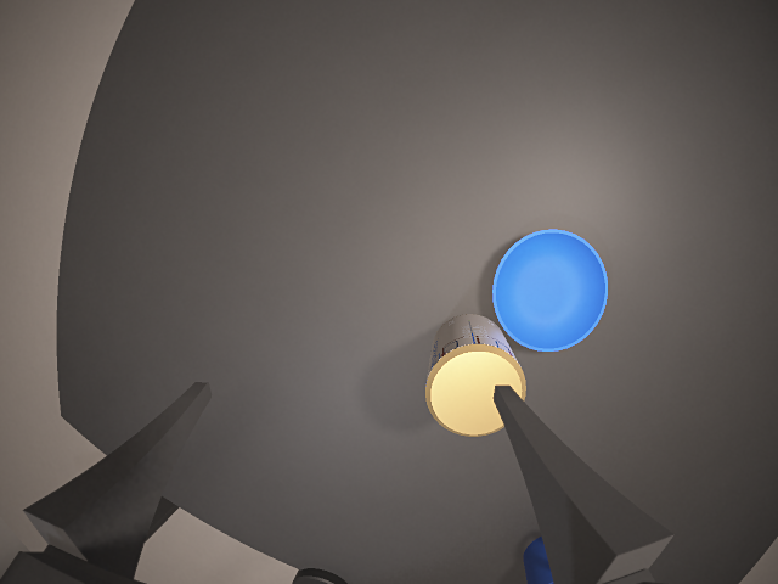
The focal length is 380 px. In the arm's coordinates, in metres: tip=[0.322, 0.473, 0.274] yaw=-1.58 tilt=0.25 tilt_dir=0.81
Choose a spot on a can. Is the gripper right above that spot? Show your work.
Can: pixel (471, 375)
Going straight down, the gripper lands at: (414, 289)
Error right in the image ≈ 0.050 m
Error up in the image ≈ -0.044 m
Image right, in the arm's axes = (cos(yaw), sin(yaw)) = (cos(-1.58), sin(-1.58)) = (-0.009, -1.000)
Image up, in the arm's axes = (-sin(yaw), cos(yaw)) = (1.000, -0.009)
Move = error right × image right + error up × image up = 0.050 × (-0.009, -1.000) + (-0.044) × (1.000, -0.009) = (-0.044, -0.050) m
Target = tip + move = (0.322, 0.473) + (-0.044, -0.050) = (0.278, 0.423) m
Length of the move = √((-0.044)² + (-0.050)²) = 0.067 m
Lined up (within 0.02 m)? 0.067 ≥ 0.02, so no
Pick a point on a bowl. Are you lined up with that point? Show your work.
Bowl: pixel (550, 290)
Going straight down, the gripper lands at: (414, 289)
Error right in the image ≈ 0.132 m
Error up in the image ≈ 0.004 m
Image right, in the arm's axes = (cos(yaw), sin(yaw)) = (cos(-1.58), sin(-1.58)) = (-0.009, -1.000)
Image up, in the arm's axes = (-sin(yaw), cos(yaw)) = (1.000, -0.009)
Move = error right × image right + error up × image up = 0.132 × (-0.009, -1.000) + 0.004 × (1.000, -0.009) = (0.003, -0.132) m
Target = tip + move = (0.322, 0.473) + (0.003, -0.132) = (0.325, 0.341) m
Length of the move = √(0.003² + (-0.132)²) = 0.132 m
Lined up (within 0.02 m)? 0.132 ≥ 0.02, so no
